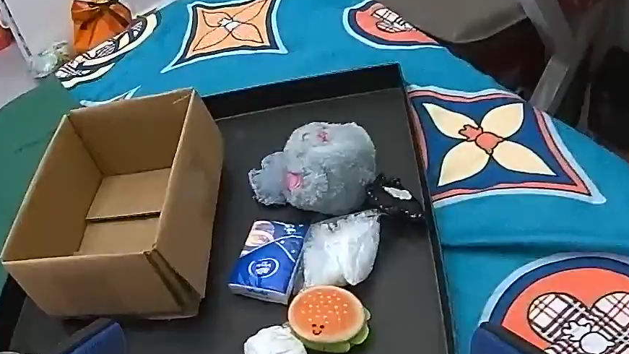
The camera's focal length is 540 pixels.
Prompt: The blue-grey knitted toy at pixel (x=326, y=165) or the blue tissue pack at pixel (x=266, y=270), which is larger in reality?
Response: the blue-grey knitted toy

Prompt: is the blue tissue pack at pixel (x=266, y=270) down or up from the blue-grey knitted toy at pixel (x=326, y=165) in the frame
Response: down

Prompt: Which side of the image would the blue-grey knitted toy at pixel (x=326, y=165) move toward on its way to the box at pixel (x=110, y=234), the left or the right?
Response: left

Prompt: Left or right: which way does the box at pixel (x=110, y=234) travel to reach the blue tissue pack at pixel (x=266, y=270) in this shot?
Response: right

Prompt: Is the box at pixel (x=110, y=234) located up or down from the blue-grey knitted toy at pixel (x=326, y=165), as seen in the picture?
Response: down

